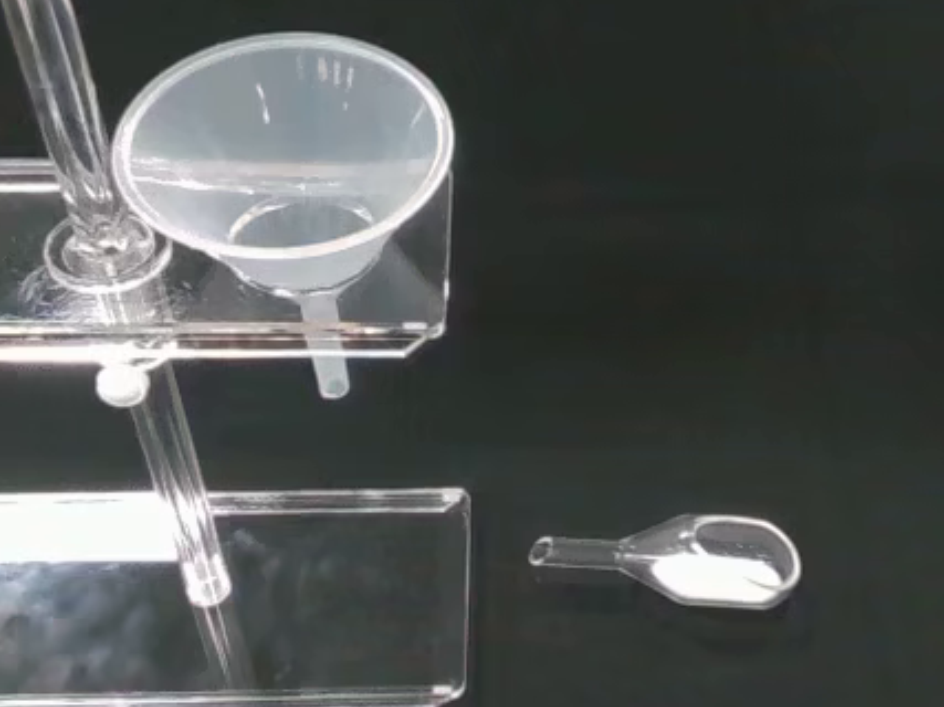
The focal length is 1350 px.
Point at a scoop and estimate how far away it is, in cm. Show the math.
Position in the image: (699, 564)
Edges: (531, 549), (801, 566)
Span in pixels = √((801 - 531)² + (566 - 549)²) = 271 px
Real span ≈ 10.7 cm
Distance = focal length × real span / span in pixels = 1350 × 10.7 / 271 = 53.3 cm
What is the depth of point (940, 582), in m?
0.545
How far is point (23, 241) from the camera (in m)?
0.399
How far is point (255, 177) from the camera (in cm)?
40.9
